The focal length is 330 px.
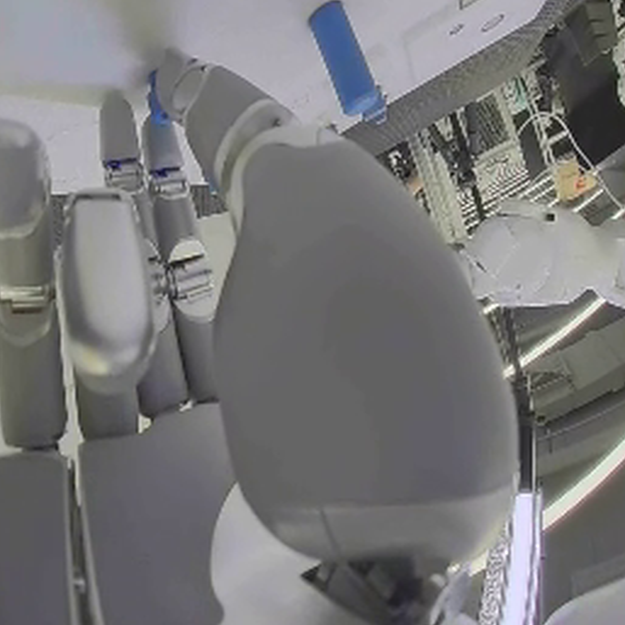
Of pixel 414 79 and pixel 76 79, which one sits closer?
pixel 76 79

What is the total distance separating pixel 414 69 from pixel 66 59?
272 millimetres

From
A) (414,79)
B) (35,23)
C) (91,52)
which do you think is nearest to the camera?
(35,23)

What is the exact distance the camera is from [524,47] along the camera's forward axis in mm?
365

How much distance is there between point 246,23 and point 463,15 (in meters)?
0.171

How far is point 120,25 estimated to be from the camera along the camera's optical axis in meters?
0.082

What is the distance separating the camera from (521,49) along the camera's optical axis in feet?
1.208

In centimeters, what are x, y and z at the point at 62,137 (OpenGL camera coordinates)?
(-12.7, 6.6, -12.3)

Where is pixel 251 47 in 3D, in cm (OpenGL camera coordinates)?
(-2.7, 10.1, -13.3)

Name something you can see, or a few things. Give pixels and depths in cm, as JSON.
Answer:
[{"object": "standing peg", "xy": [346, 62], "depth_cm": 11.2}]

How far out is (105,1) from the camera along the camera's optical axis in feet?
0.225

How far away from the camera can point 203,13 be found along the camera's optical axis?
0.320ft

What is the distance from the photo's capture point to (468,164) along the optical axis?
76.9 centimetres

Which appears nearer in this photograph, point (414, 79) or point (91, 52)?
point (91, 52)

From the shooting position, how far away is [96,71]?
3.79 inches

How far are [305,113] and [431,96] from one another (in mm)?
256

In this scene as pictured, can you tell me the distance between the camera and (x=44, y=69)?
79mm

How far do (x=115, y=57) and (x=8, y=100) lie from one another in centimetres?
5.0
